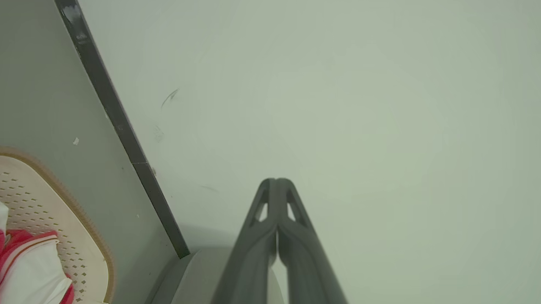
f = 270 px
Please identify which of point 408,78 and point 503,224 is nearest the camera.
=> Point 408,78
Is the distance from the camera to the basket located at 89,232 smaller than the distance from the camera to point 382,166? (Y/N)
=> Y
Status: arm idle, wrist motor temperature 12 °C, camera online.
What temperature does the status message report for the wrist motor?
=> The wrist motor temperature is 12 °C.
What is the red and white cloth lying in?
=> The red and white cloth is lying in a beige basket with holes in it.
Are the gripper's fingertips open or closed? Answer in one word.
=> Closed
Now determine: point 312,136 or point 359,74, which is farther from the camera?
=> Point 312,136
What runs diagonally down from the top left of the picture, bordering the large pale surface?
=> It is a long, dark strip.
